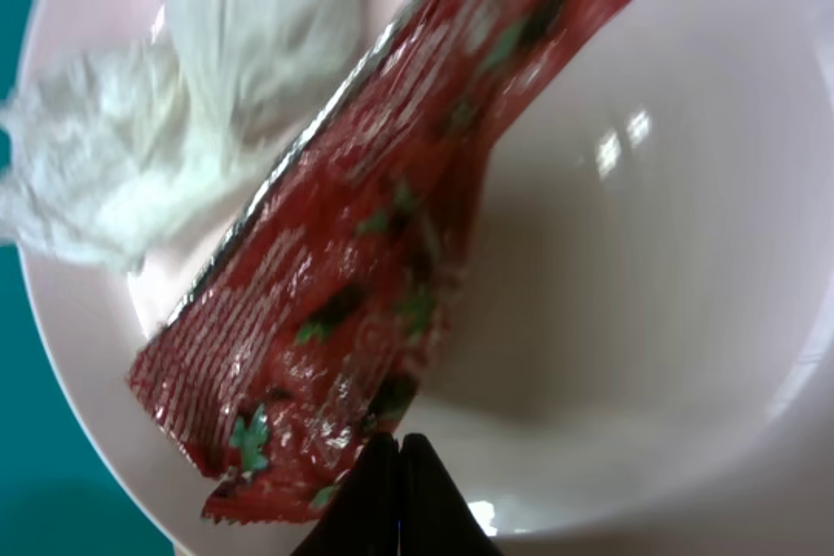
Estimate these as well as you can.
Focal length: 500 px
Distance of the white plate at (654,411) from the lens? 101 mm
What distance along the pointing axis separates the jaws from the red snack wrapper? 8 mm
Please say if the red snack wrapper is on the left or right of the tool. Left
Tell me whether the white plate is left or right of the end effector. Right
